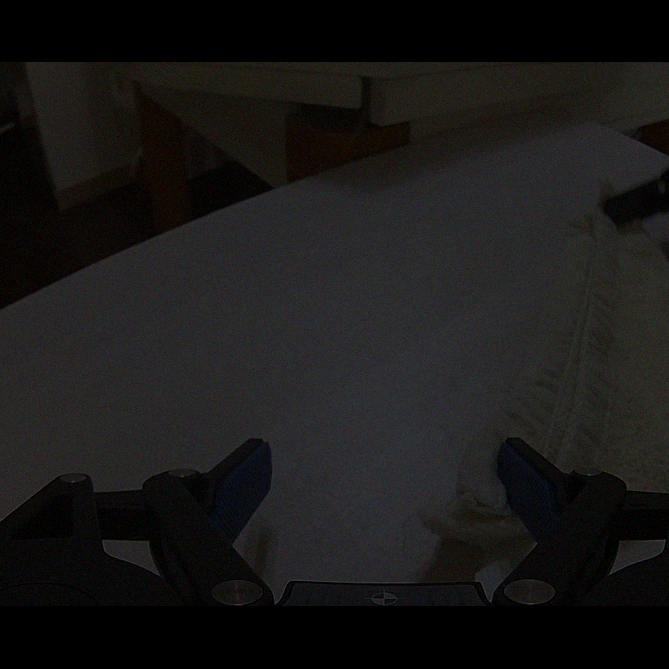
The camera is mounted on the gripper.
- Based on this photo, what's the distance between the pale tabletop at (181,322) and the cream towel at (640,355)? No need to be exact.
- 9 inches
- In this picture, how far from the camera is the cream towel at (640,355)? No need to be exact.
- 8 inches
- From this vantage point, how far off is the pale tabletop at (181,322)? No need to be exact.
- 10 inches
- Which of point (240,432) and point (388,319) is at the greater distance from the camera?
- point (388,319)
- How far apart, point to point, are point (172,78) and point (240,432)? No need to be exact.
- 15 inches
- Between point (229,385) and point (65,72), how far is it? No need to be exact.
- 65 inches
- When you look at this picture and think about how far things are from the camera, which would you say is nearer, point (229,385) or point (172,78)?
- point (229,385)
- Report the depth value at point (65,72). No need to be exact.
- 52 inches
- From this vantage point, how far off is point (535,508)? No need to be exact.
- 4 inches
